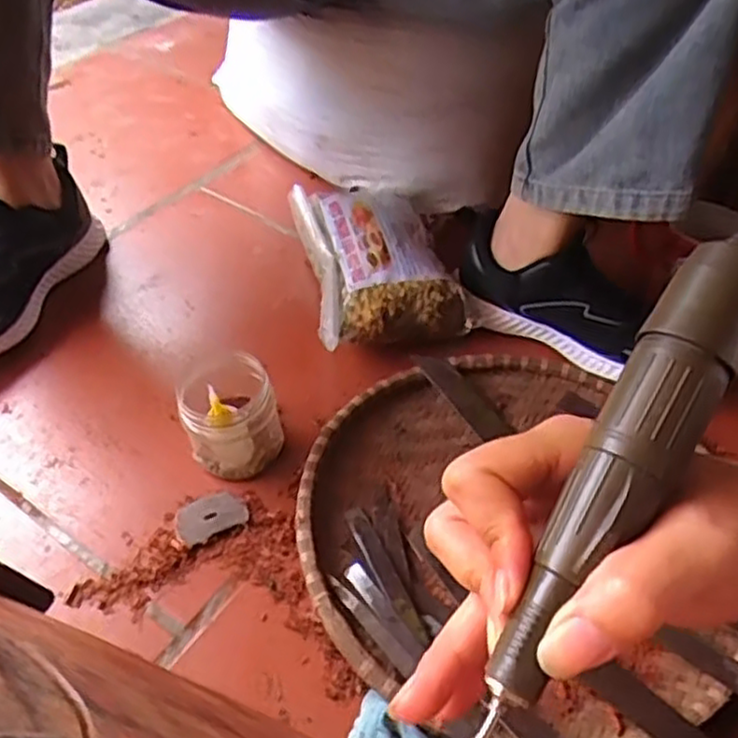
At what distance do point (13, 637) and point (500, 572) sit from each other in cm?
19.0

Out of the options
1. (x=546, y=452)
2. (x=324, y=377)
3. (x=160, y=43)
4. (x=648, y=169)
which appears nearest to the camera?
(x=546, y=452)

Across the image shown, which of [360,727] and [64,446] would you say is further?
[64,446]

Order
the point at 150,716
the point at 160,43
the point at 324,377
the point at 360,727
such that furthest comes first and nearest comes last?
the point at 160,43, the point at 324,377, the point at 360,727, the point at 150,716

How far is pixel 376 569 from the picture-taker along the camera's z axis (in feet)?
1.727

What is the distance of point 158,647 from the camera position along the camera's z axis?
0.510 m

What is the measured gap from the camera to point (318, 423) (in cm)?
64.2

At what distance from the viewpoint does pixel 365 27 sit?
754 millimetres

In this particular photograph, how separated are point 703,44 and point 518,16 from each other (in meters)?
0.193

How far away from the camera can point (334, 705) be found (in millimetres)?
481

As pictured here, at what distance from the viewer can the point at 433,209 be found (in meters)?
0.828

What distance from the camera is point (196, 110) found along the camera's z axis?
102.5 centimetres

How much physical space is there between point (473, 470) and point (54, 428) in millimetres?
520

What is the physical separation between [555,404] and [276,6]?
50.8 cm

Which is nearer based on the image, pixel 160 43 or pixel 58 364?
pixel 58 364

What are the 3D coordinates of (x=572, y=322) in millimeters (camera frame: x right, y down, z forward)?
(181, -41, 652)

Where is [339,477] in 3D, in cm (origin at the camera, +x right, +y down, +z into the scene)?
(-2.4, 8.8, 59.1)

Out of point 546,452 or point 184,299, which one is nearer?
point 546,452

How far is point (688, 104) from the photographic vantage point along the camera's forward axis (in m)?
0.490

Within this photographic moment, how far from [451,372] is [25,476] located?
37.2 cm

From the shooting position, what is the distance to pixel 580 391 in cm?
65.7

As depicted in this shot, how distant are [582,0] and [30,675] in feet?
1.715

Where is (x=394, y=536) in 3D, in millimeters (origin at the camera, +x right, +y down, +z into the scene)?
(19, 127, 554)
